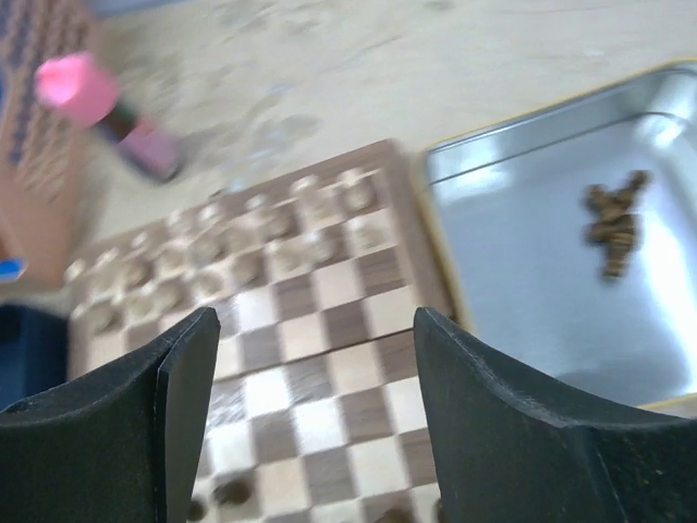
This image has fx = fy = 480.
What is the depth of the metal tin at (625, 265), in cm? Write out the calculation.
Actual size: about 18.8 cm
Edge pixels: (572, 99), (667, 397)
Size in pixels = sqrt((667 - 572)^2 + (397 - 99)^2) = 313 px
Distance = focal length * actual size / size in pixels = 480 * 18.8 / 313 = 28.8 cm
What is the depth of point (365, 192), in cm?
33.4
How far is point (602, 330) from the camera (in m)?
0.29
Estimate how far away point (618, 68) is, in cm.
34.2
